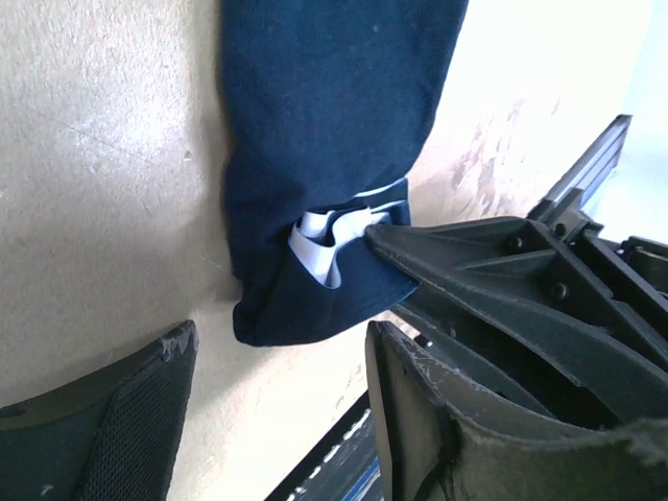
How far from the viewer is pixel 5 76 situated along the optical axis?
8.7cm

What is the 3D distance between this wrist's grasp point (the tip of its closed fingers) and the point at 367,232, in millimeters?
53

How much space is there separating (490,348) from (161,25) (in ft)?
0.52

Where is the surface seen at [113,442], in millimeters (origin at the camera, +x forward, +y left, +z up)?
(82, 42, -36)

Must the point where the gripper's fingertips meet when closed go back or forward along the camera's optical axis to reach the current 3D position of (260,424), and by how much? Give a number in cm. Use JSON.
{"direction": "forward", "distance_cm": 5.3}

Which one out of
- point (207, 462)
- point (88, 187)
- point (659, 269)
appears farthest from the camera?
point (659, 269)

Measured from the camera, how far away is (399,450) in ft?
0.37

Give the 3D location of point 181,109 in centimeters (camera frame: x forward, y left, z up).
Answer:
(11.9, 4.1, 3.8)

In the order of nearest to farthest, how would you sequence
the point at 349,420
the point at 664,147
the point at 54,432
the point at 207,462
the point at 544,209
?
1. the point at 54,432
2. the point at 207,462
3. the point at 349,420
4. the point at 544,209
5. the point at 664,147

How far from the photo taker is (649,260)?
0.784ft

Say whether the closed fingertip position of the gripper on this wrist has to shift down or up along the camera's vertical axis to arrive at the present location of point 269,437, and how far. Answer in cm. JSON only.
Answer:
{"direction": "down", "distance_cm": 6.2}

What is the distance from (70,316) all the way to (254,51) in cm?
8.7

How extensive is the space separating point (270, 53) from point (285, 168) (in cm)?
3.2

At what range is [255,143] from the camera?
0.13 metres

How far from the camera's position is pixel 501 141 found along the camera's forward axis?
1.017 feet

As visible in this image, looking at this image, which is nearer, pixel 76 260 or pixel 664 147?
pixel 76 260

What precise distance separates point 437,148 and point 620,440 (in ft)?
0.71

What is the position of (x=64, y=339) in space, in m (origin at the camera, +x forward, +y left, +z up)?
(0.115, 0.072, -0.024)

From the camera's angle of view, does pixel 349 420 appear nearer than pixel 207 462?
No

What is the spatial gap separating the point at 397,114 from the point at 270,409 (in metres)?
0.14

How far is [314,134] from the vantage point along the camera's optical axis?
14.1cm

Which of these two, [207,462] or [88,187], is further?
[207,462]

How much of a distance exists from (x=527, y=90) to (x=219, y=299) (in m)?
0.27

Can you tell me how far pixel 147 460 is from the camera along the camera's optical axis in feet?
0.33

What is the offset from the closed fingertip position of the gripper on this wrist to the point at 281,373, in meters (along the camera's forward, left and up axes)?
(0.052, 0.009, -0.028)

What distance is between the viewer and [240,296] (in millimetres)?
162

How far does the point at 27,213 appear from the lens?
0.10 m
